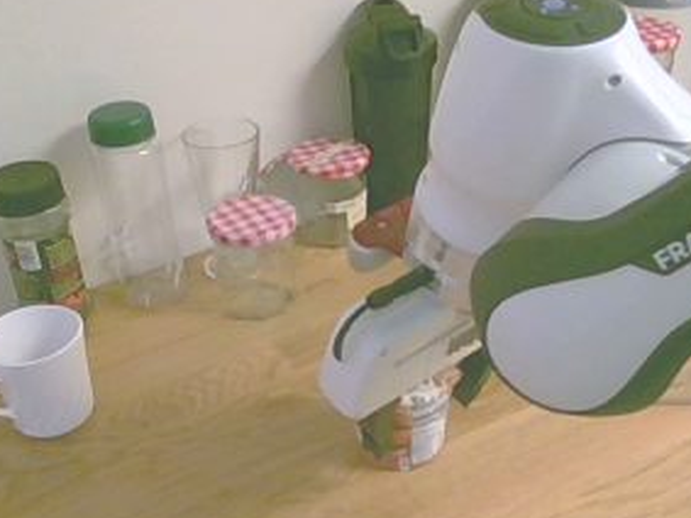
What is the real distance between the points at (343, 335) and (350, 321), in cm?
1.0
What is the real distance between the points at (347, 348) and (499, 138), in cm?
15.3
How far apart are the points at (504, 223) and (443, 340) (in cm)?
11.1
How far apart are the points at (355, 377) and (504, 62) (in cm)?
20.3
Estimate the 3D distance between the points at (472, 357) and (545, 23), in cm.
30.3
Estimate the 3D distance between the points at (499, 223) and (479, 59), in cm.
9.1
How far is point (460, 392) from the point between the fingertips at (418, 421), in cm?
4.1
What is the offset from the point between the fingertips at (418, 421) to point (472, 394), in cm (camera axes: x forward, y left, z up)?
0.2, -4.1, 2.0
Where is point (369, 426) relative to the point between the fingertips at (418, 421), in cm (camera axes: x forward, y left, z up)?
-4.9, 3.9, 0.0
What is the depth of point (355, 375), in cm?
56.6
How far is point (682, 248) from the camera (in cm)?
36.1
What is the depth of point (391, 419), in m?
0.656
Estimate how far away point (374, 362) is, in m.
0.558
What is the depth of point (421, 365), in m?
0.604
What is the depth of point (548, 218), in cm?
42.7
